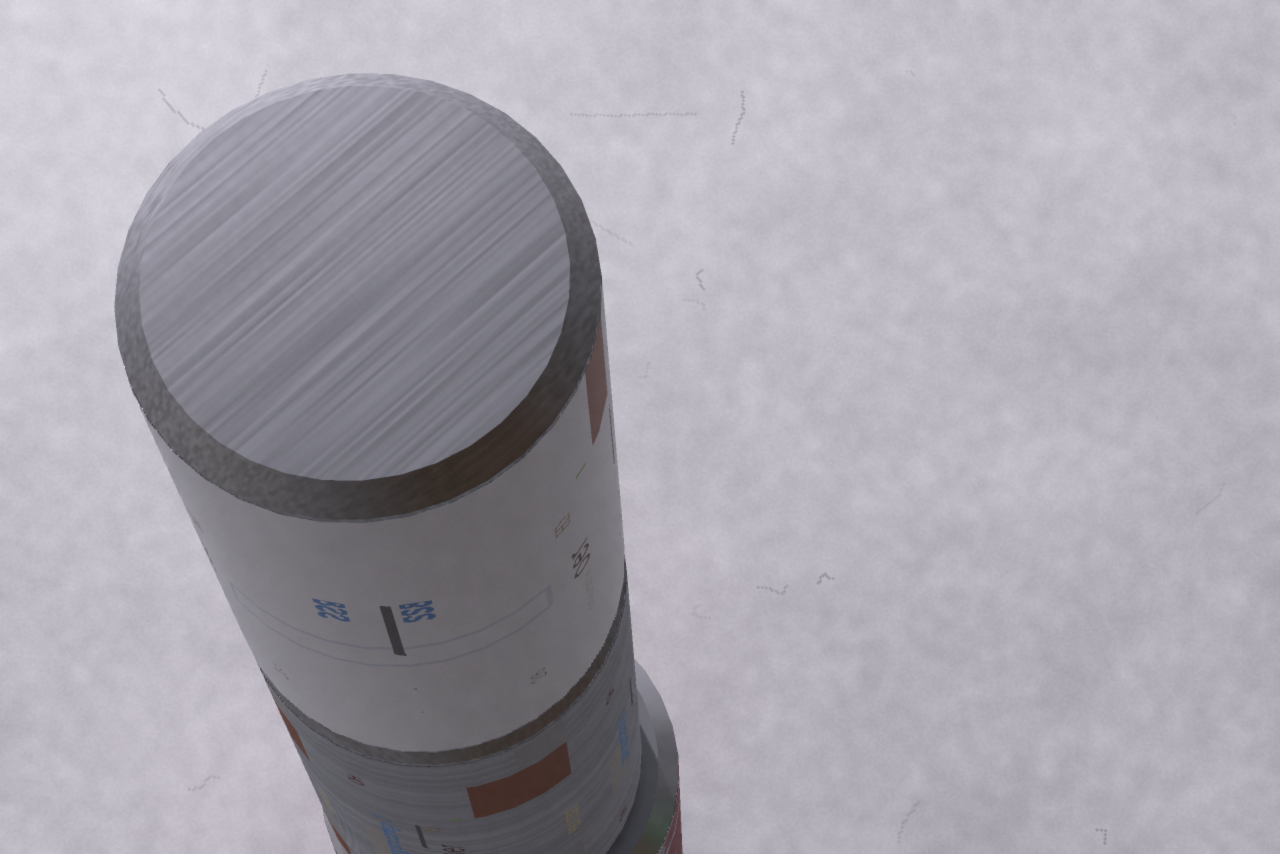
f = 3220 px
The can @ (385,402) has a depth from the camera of seventeen inches.
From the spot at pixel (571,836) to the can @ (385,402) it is eight inches.
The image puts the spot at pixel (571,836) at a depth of twenty-four inches.
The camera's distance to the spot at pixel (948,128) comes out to thirty-three inches.
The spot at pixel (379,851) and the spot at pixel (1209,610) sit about ten inches from each other.
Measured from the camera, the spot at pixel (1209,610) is thirty-one inches away.
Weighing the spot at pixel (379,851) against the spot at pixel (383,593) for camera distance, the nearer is the spot at pixel (383,593).
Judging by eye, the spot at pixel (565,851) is twenty-four inches from the camera.
